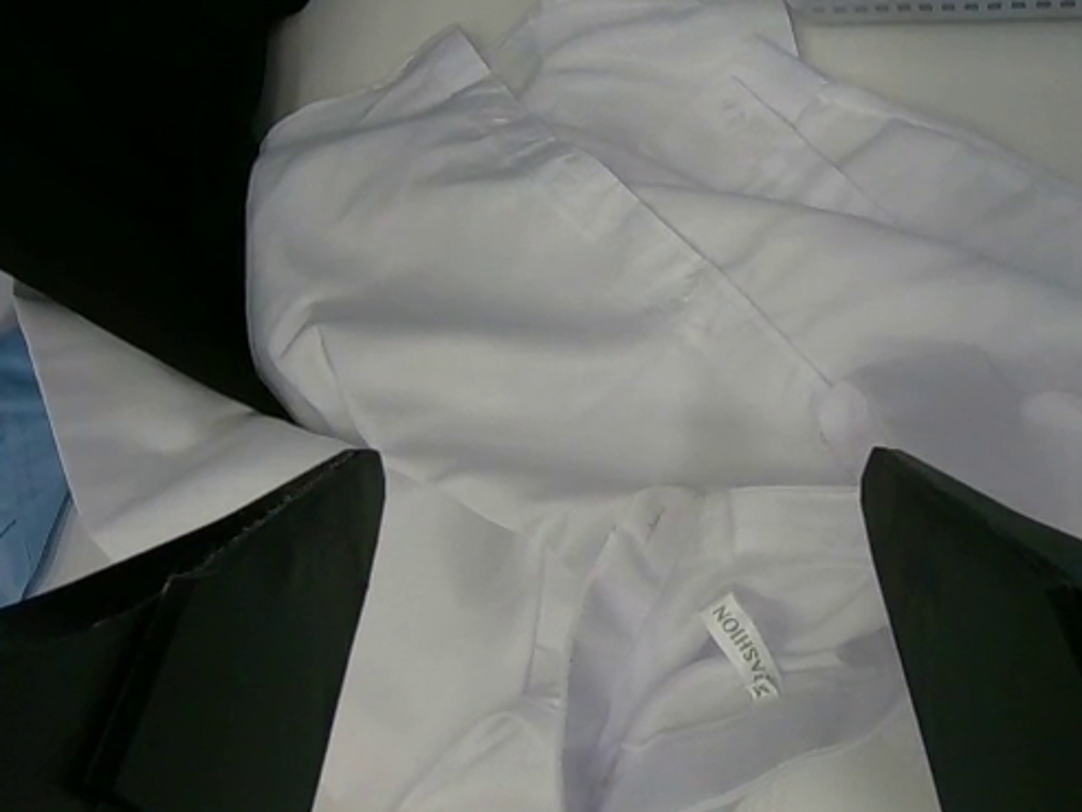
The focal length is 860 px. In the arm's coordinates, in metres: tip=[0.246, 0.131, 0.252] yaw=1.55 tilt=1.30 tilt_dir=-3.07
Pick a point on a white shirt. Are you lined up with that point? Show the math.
White shirt: pixel (641, 287)
Where the gripper would land if lowered vertically: (791, 598)
Error right in the image ≈ -0.057 m
Error up in the image ≈ 0.137 m
Image right, in the arm's axes = (cos(yaw), sin(yaw)) = (cos(1.55), sin(1.55)) = (0.021, 1.000)
Image up, in the arm's axes = (-sin(yaw), cos(yaw)) = (-1.000, 0.021)
Move = error right * image right + error up * image up = -0.057 * (0.021, 1.000) + 0.137 * (-1.000, 0.021) = (-0.138, -0.054) m
Target = tip + move = (0.246, 0.131) + (-0.138, -0.054) = (0.108, 0.077) m
Length of the move = sqrt((-0.138)^2 + (-0.054)^2) = 0.148 m
Lined up (within 0.02 m)? 0.148 >= 0.02, so no
